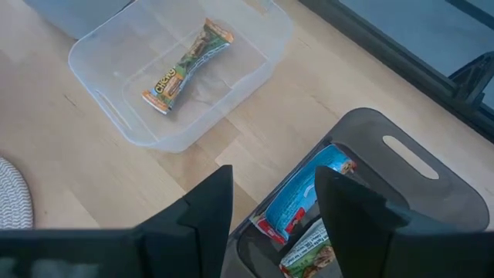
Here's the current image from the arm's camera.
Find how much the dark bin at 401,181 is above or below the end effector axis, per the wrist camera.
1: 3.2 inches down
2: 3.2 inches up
1
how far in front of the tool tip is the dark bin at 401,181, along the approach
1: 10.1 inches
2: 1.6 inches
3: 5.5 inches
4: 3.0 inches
3
